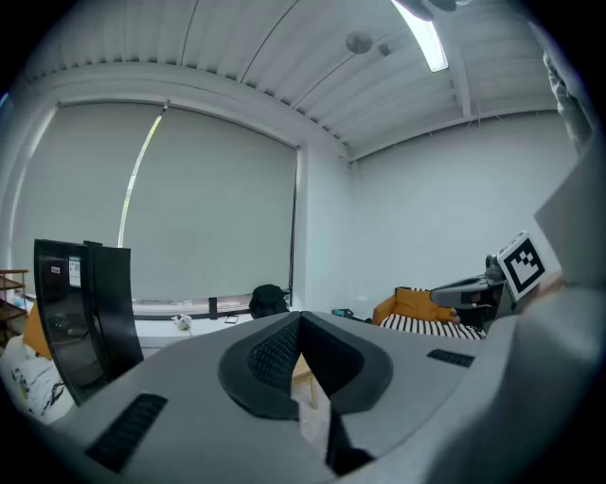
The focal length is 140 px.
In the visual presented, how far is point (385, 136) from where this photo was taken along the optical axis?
1649 millimetres

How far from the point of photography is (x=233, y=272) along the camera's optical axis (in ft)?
4.24

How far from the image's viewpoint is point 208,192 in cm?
116.6

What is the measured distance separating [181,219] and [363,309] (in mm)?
2460

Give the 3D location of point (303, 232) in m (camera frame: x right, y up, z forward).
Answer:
(0.054, 0.122, 1.634)

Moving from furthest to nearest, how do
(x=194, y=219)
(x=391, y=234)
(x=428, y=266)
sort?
1. (x=391, y=234)
2. (x=428, y=266)
3. (x=194, y=219)

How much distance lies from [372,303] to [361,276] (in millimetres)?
438

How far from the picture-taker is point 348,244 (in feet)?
6.78

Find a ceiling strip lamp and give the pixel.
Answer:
(427,43)

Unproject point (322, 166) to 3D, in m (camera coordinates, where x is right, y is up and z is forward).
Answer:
(0.327, 1.052, 1.826)

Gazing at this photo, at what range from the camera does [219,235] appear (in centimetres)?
122.3

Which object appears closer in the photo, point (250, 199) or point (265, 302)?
point (265, 302)

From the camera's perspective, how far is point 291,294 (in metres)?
1.71

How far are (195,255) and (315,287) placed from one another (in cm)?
128.9

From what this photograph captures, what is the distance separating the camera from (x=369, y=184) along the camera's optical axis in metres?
2.03

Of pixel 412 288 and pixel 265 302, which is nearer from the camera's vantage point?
pixel 265 302

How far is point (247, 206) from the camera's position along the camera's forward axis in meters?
1.41

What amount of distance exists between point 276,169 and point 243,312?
5.531 ft
